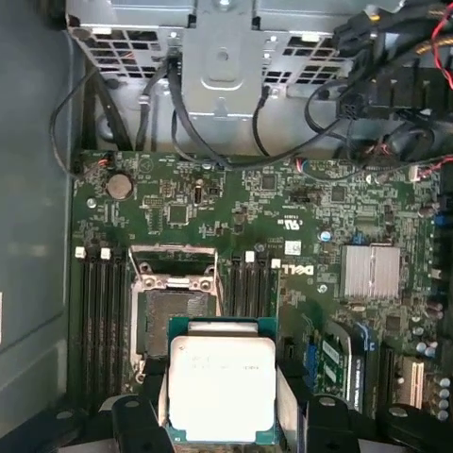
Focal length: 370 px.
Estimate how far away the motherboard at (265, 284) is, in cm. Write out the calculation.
Real span ≈ 30.6 cm
Opposite edges: (70, 279), (432, 289)
Span in the image = √((432 − 70)² + (289 − 279)²) = 362 px
Depth = focal length × real span ÷ span in the image = 370 × 30.6 ÷ 362 = 31.3 cm
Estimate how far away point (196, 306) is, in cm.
31.1
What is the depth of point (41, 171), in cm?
25.8
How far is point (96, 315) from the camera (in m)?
0.31
